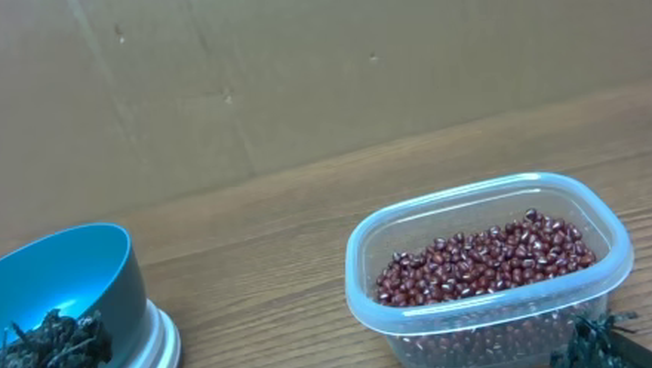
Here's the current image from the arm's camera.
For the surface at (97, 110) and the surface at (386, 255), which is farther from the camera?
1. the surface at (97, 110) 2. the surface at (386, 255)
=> 1
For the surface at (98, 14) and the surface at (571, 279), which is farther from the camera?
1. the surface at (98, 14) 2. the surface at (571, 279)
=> 1
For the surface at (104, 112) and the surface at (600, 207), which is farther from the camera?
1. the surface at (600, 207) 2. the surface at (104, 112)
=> 2
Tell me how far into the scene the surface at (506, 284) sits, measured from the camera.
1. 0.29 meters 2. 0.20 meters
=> 1
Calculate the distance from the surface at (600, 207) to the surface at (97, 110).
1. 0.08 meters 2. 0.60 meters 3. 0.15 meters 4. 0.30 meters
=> 2
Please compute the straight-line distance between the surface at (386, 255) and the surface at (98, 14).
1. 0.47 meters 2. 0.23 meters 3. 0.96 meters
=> 1
